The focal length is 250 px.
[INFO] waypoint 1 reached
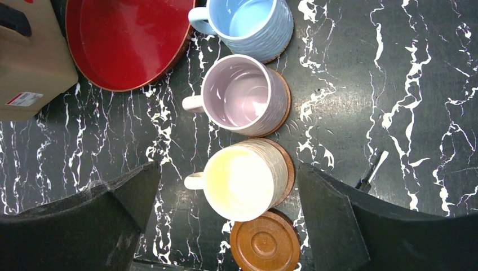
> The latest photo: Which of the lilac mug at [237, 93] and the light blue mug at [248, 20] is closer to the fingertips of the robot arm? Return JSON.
{"result": "lilac mug"}
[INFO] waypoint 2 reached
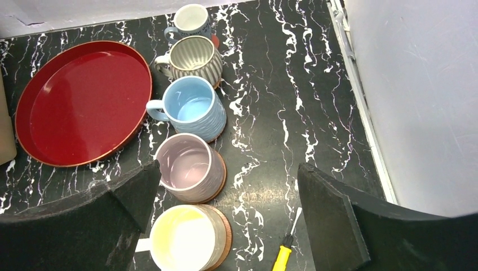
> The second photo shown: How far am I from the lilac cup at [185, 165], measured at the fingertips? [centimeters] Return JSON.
{"result_cm": 30.5}
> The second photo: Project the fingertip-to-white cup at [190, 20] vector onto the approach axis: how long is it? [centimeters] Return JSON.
{"result_cm": 40.4}
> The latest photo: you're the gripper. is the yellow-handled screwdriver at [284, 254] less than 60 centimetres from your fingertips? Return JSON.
{"result": true}
